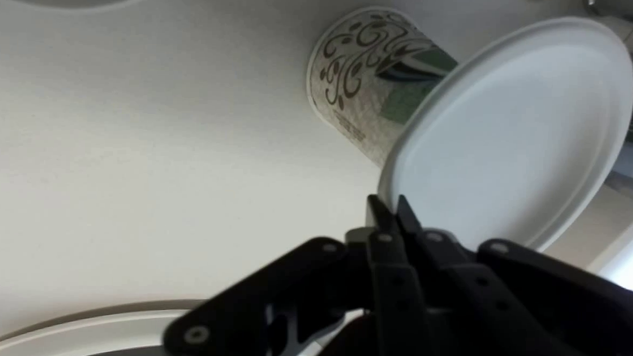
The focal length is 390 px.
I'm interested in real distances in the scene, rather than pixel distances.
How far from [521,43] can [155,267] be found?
0.977 feet

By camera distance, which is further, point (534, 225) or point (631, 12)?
point (631, 12)

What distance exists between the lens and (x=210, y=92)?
0.251 metres

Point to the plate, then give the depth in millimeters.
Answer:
(507, 138), 181 millimeters

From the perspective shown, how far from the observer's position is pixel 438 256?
0.117m

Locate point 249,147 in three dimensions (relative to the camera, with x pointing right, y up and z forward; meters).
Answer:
(-0.048, 0.022, 0.285)

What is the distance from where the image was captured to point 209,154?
0.909 feet

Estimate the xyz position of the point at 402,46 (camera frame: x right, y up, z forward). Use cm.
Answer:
(4.7, 7.2, 21.7)

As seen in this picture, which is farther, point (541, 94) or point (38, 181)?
point (38, 181)

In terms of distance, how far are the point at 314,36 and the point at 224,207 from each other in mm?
145

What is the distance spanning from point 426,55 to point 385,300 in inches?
6.14

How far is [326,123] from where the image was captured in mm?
294

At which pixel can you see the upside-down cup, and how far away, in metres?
[378,78], 0.211 metres

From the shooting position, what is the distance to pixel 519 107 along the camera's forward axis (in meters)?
0.169

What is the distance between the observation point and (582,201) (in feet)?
0.687

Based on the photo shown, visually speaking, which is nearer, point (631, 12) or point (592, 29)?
point (592, 29)

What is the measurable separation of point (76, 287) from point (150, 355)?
0.917 feet

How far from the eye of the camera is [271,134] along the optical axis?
28.5 centimetres

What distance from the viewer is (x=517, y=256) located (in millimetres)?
116
